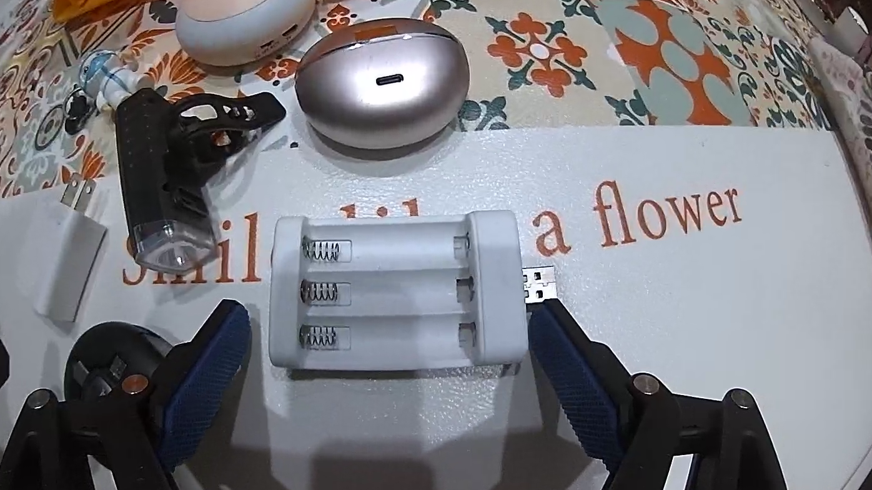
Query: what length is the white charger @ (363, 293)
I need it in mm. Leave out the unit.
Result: 75
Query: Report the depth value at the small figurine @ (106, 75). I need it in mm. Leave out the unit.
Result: 147
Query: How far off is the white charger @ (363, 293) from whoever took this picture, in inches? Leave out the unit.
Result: 4.5
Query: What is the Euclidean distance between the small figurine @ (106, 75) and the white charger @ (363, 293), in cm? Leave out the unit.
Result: 16.4
